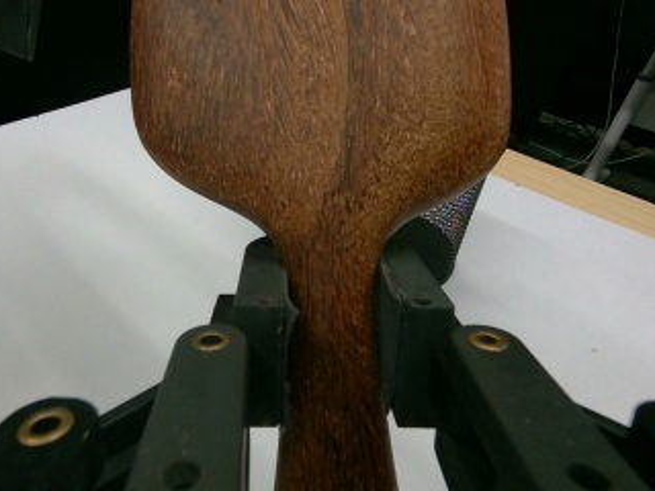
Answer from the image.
Input: How much farther than the handle seen at (336,338) is the spot at (598,134) from the camera? Give it in cm.
Output: 173.7 cm
Input: How much farther than the spot at (187,447) is the spot at (461,43) from the camera? Give it in cm.
Output: 2.4 cm
Input: How much farther than the spot at (594,291) is the spot at (613,88) from the camera? Give it in cm.
Output: 130.1 cm
Input: how far away is the spot at (156,84) from the camera in this shot
Give it in cm.
Output: 6.9 cm
Input: How far back from the lens is the spot at (260,70)? Give it in cm.
Output: 6.9 cm
Input: What is the direct line distance between the spot at (598,134) and the handle seen at (336,338)? Give it in cm.
Output: 207.3 cm
Input: Find the real distance, not the image one, between the spot at (613,88) and the spot at (461,43). Give it in cm.
Output: 187.5 cm
